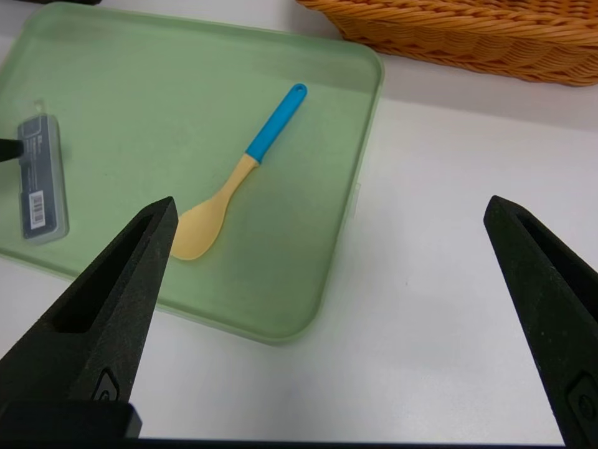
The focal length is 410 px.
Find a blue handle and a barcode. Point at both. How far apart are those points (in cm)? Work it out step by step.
Blue handle: at (287, 108), depth ~ 34.2 cm
Barcode: at (35, 197), depth ~ 35.5 cm
Difference across the image ~ 23.6 cm
Depth difference = 35.5 - 34.2 = 1.3 cm
Total distance = sqrt(difference across the image**2 + depth difference**2) = sqrt(23.6**2 + 1.3**2) = 23.6 cm
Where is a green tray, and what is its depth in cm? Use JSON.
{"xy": [162, 88], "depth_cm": 39.0}
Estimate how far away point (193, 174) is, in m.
0.356
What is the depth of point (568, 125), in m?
0.326
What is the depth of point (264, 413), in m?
0.291
